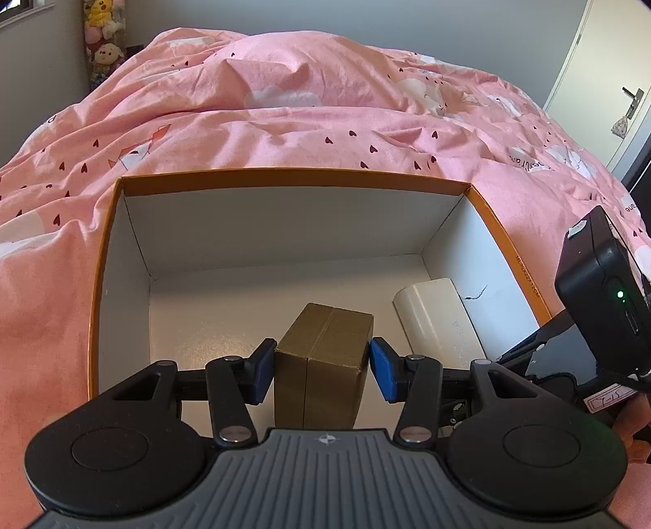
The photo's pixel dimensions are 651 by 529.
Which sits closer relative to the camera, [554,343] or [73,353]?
[554,343]

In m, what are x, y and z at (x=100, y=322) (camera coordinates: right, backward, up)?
(-0.109, -0.117, -0.027)

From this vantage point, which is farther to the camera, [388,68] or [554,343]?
[388,68]

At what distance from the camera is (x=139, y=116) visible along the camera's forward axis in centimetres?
37.4

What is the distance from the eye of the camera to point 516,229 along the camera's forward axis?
308 mm

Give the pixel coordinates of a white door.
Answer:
[604, 79]

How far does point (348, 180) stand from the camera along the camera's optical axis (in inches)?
8.67

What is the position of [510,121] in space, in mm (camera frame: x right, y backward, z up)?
(539, -710, 423)

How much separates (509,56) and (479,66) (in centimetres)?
26.9

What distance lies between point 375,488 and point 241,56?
0.66 metres

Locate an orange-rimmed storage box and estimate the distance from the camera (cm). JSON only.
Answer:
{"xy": [284, 174], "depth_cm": 20.1}

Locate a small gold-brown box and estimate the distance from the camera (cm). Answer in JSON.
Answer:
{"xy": [325, 359], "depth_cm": 12.4}

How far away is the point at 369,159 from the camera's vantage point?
365 millimetres

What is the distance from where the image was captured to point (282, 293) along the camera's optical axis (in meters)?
0.27

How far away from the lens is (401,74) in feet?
1.96

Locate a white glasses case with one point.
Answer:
(438,321)

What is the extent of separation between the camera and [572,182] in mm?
449

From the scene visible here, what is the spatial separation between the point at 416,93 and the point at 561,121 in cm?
203.0

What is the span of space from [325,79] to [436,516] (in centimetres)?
57.0

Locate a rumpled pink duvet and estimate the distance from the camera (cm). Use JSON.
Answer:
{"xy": [284, 112], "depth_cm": 46.4}

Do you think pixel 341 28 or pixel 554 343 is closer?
pixel 554 343

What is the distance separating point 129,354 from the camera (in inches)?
6.28
